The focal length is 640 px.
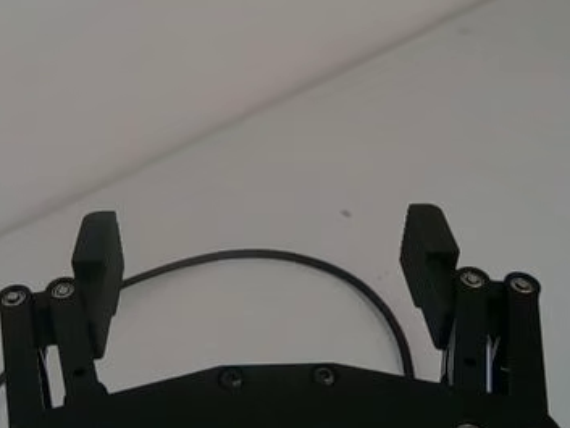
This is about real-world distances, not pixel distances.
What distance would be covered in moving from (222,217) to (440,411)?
1.179 feet

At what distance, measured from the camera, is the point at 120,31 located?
1.530 feet

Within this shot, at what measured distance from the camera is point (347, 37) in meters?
0.62

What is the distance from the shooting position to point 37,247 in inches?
18.73

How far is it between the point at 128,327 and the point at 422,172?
0.24 meters

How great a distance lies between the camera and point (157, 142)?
0.52 metres

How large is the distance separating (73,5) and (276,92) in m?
0.21

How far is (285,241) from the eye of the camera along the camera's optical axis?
0.44 metres

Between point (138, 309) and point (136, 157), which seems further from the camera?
point (136, 157)

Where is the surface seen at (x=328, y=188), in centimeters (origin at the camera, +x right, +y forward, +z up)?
(3.2, 47.9, 2.0)

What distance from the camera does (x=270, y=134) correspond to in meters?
0.55

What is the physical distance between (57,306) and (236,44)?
1.397ft

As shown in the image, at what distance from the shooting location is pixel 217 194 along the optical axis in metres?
0.49

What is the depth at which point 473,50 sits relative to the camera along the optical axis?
0.62 metres

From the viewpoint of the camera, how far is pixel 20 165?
0.45 m

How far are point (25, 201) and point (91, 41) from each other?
129 mm

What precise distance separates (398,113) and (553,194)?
0.16 metres

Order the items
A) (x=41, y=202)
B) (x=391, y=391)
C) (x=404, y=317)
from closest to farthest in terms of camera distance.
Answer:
1. (x=391, y=391)
2. (x=404, y=317)
3. (x=41, y=202)

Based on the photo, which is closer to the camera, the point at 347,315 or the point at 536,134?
the point at 347,315

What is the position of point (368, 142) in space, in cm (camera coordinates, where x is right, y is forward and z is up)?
(6.8, 52.3, 5.8)

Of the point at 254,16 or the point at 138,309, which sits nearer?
the point at 138,309

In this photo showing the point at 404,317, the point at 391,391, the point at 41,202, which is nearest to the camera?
the point at 391,391

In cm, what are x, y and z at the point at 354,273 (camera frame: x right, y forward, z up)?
(4.3, 40.2, -3.7)
